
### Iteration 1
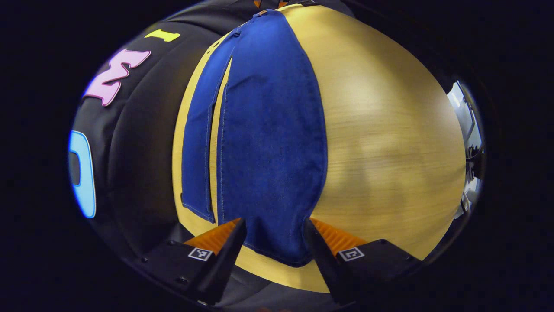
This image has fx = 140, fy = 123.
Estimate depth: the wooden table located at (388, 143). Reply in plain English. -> I'd say 10.2 cm.
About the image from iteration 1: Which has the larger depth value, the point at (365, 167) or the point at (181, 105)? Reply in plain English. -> The point at (181, 105) is the more distant one.
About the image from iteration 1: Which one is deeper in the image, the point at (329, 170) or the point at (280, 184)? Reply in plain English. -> The point at (280, 184) is the more distant one.

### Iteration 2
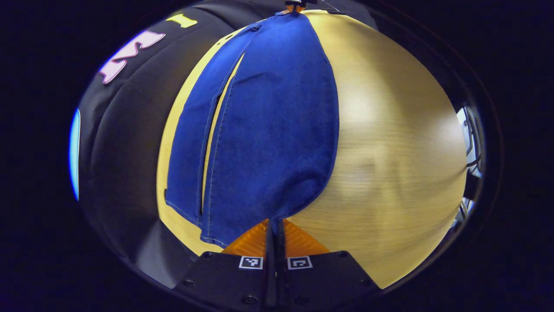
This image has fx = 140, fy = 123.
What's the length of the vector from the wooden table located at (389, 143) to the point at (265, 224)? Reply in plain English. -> Approximately 16.4 cm.
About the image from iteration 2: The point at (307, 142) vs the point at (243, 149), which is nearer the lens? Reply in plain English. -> The point at (307, 142), by the look of it.
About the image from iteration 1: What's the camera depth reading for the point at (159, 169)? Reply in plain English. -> Depth: 37.7 cm.
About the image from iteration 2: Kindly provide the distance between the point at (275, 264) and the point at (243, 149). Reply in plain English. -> I'd say 16.5 cm.
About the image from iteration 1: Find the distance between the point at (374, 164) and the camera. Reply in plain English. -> Depth: 11.1 cm.
